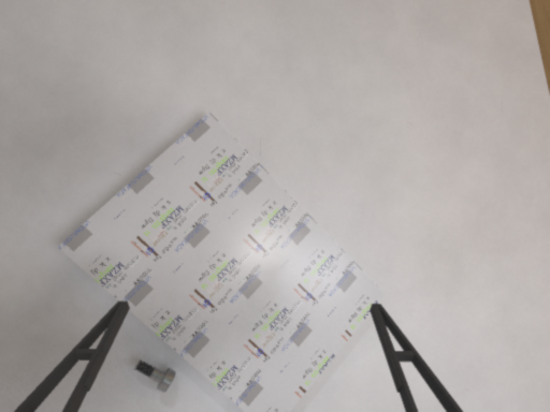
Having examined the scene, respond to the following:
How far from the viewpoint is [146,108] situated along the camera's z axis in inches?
9.30

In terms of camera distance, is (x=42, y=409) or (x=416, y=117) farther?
(x=416, y=117)

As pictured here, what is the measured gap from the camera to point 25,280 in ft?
0.698

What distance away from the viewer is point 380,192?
27.8 cm

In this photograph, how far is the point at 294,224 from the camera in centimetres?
24.2

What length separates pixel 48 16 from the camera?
0.224 meters

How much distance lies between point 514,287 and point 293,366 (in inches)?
9.55

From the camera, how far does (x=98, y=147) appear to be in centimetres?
22.7

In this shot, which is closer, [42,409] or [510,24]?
[42,409]

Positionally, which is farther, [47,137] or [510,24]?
[510,24]

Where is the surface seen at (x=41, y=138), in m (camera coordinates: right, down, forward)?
(-0.170, -0.049, 0.219)

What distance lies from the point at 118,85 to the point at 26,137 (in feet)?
0.246

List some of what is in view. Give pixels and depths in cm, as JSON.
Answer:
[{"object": "book", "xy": [227, 269], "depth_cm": 22.8}, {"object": "bolt", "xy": [157, 374], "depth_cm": 21.9}]

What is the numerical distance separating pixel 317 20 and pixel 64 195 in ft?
0.837

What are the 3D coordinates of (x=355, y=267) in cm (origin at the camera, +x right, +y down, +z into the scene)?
(6.7, 5.2, 25.1)

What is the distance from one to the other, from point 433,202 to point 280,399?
22.1 cm

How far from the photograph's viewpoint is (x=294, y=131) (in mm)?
262

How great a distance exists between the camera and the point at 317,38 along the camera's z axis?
0.271m
